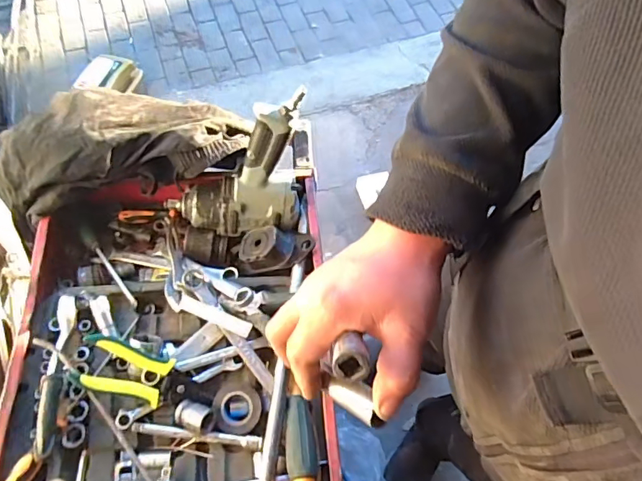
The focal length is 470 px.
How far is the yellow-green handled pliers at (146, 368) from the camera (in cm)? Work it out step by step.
Edges: (75, 377), (191, 381)
Actual size across the view ≈ 13.5 cm
Size in pixels = √((191 - 75)² + (381 - 377)²) = 116 px
Distance = focal length · actual size / size in pixels = 470 · 13.5 / 116 = 54.7 cm
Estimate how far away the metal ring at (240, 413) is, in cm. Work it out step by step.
Edges: (236, 384), (236, 434)
Actual size across the view ≈ 6.0 cm
Size in pixels = 434 - 384 = 50 px
Distance = focal length · actual size / size in pixels = 470 · 6.0 / 50 = 56.4 cm
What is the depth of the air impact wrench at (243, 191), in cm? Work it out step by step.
Edges: (302, 86), (192, 225)
Actual size across the view ≈ 23.5 cm
Size in pixels = √((302 - 192)² + (225 - 86)²) = 177 px
Distance = focal length · actual size / size in pixels = 470 · 23.5 / 177 = 62.4 cm
